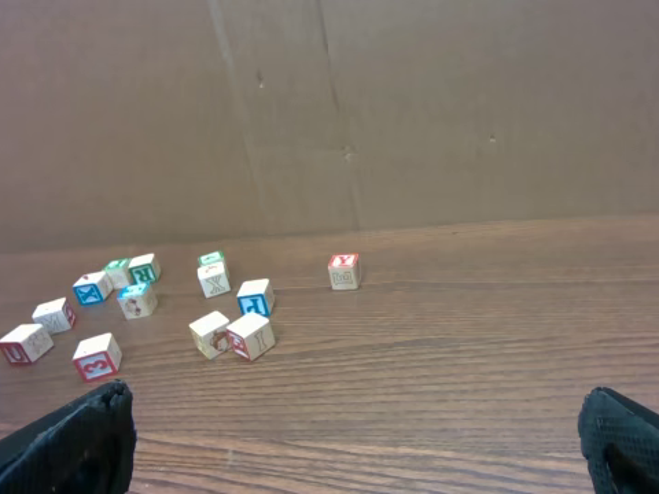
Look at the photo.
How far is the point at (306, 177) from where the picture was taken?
Somewhere near 25.6 in.

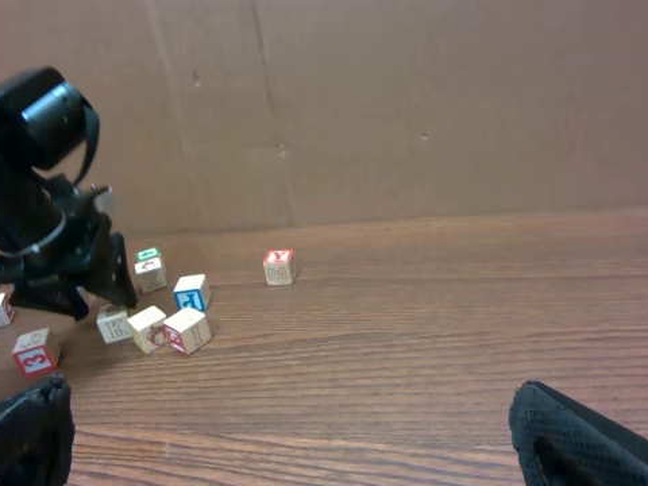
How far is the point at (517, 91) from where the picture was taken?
Somewhere near 21.2 in.

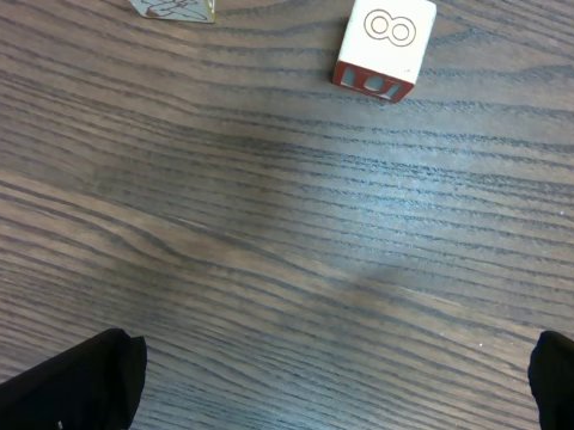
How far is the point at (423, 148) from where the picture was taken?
Somewhere near 6.6 in.

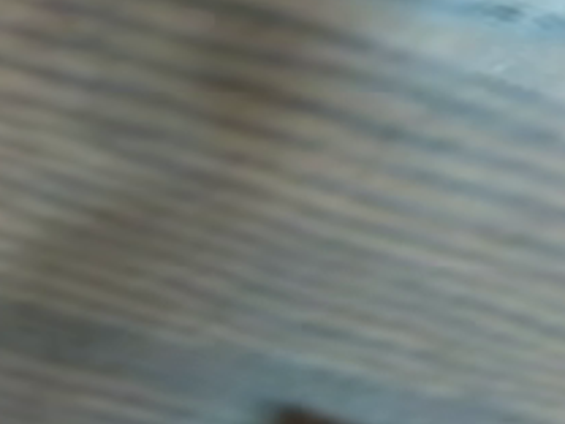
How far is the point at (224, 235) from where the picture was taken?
Somewhere near 6.0 in.

